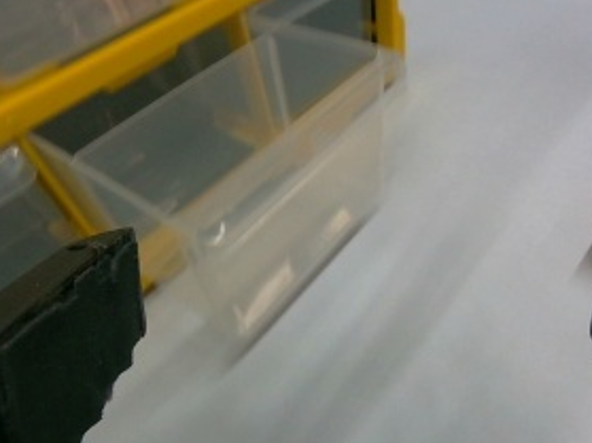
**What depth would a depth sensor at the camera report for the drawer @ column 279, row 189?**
Close to 16.1 cm.

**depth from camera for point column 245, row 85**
Its depth is about 24.0 cm.

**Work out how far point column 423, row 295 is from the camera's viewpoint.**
Close to 22.6 cm.

